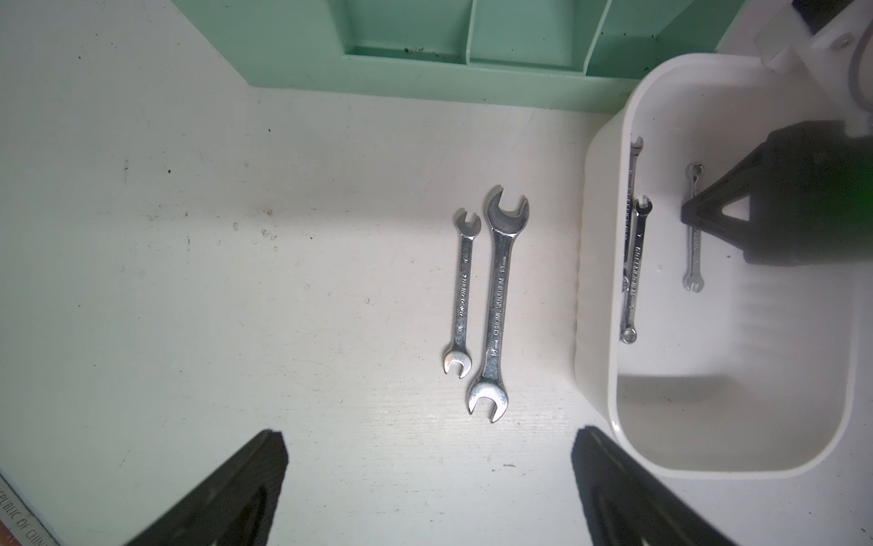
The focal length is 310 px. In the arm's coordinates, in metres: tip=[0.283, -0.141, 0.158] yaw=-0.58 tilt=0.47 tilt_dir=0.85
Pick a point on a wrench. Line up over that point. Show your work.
Wrench: at (456, 355)
Where the gripper would land: (419, 335)
Gap right in the image: about 0.029 m
Gap up in the image: about -0.015 m
Image right, in the arm's axes = (cos(yaw), sin(yaw)) = (cos(-0.58), sin(-0.58)) = (0.836, -0.548)
Image up, in the arm's axes = (-sin(yaw), cos(yaw)) = (0.548, 0.836)
Move = gap right * image right + gap up * image up = 0.029 * (0.836, -0.548) + (-0.015) * (0.548, 0.836) = (0.016, -0.028) m
Goal = tip + move = (0.283, -0.141) + (0.016, -0.028) = (0.299, -0.169) m
Length of the move = sqrt(0.016^2 + (-0.028)^2) = 0.032 m
Lined up to begin with (within 0.02 m)? 0.032 >= 0.02, so no
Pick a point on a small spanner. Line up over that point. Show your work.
Small spanner: at (692, 281)
Where the gripper would land: (419, 335)
Gap right in the image: about 0.226 m
Gap up in the image: about 0.040 m
Image right, in the arm's axes = (cos(yaw), sin(yaw)) = (cos(-0.58), sin(-0.58)) = (0.836, -0.548)
Image up, in the arm's axes = (-sin(yaw), cos(yaw)) = (0.548, 0.836)
Move = gap right * image right + gap up * image up = 0.226 * (0.836, -0.548) + 0.040 * (0.548, 0.836) = (0.211, -0.090) m
Goal = tip + move = (0.283, -0.141) + (0.211, -0.090) = (0.494, -0.231) m
Length of the move = sqrt(0.211^2 + (-0.090)^2) = 0.229 m
Lined up to begin with (within 0.02 m)? 0.229 >= 0.02, so no
